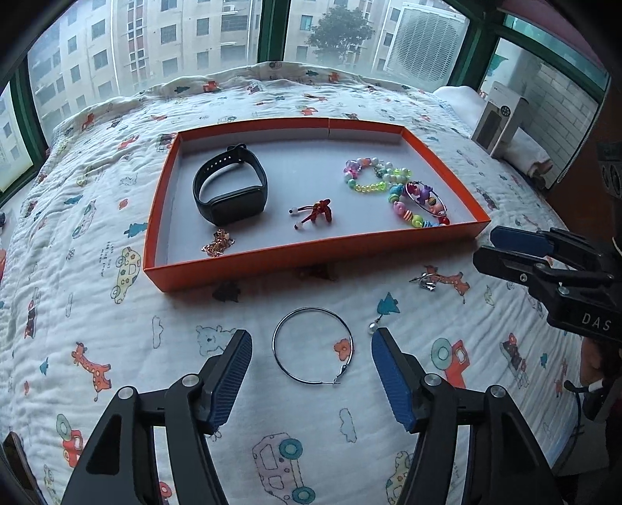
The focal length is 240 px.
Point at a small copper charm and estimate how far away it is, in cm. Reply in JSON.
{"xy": [221, 242], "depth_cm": 16.9}
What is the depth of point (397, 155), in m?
0.280
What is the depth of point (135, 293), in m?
0.141
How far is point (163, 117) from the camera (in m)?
0.279
